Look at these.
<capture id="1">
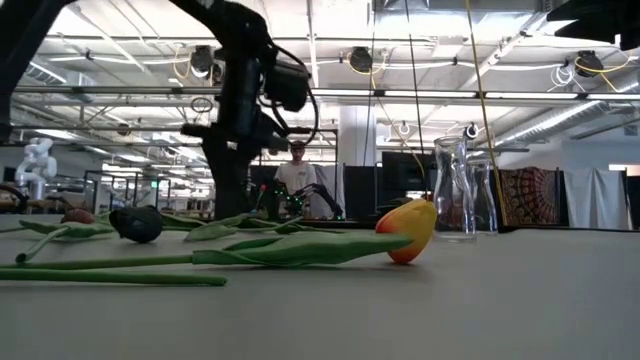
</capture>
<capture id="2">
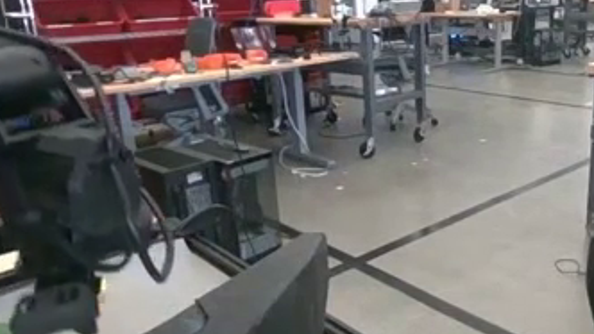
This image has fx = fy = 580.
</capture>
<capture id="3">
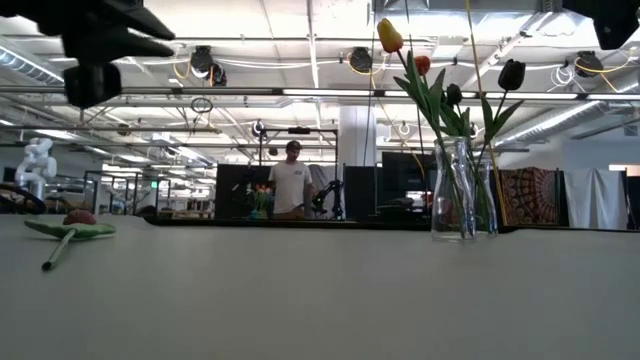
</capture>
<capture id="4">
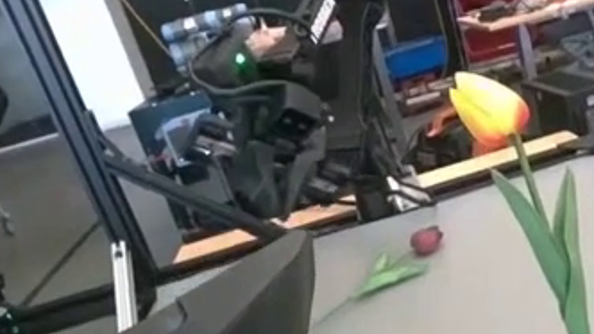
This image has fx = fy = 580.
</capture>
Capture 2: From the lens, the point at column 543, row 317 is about 2.0m away.
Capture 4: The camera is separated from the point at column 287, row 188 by 0.6m.
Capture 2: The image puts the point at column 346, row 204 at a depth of 3.3m.
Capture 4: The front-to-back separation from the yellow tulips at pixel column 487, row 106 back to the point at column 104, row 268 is 3.1m.
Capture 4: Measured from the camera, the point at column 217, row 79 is 0.7m away.
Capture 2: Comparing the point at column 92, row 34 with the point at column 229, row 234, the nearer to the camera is the point at column 229, row 234.
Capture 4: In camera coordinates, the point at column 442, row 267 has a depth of 0.7m.
